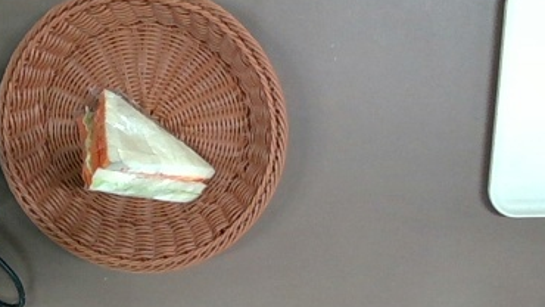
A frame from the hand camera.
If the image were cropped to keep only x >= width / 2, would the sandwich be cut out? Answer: yes
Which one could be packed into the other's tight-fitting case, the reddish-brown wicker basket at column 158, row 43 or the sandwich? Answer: the sandwich
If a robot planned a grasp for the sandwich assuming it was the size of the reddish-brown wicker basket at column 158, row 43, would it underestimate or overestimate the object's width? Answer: overestimate
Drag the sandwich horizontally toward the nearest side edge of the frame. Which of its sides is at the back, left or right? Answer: right
